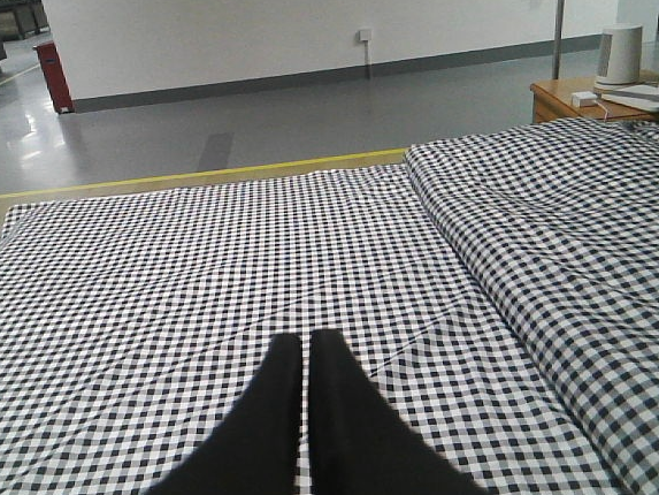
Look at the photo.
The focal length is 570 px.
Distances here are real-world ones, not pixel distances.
- dist the spot at 381,190 to the spot at 518,386: 0.69 meters
- further back: the spot at 585,337 or the spot at 214,161: the spot at 214,161
- direct distance the spot at 619,47–the spot at 585,337: 1.44 meters
